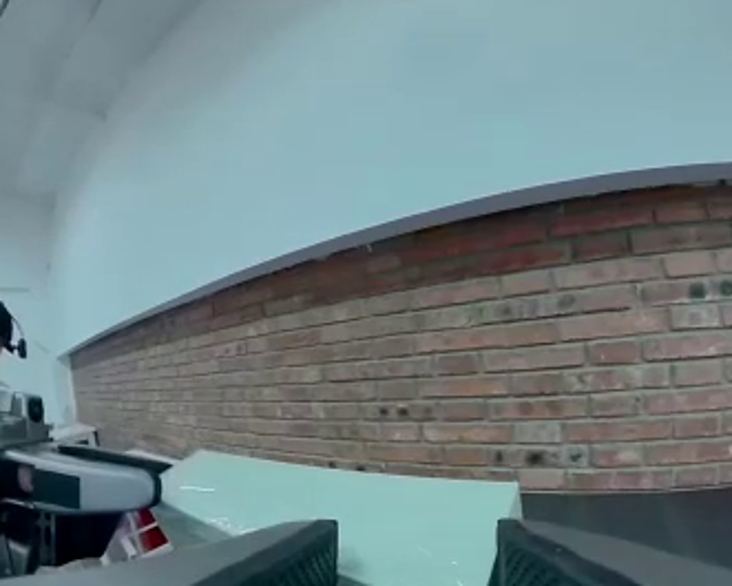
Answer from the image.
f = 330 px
The depth at the box @ column 377, row 536 is 9.4 centimeters.
The depth at the spot at column 346, row 326 is 96.8 centimeters.
Depth-wise, of the spot at column 257, row 346 and the spot at column 425, row 246, the nearer is the spot at column 425, row 246.
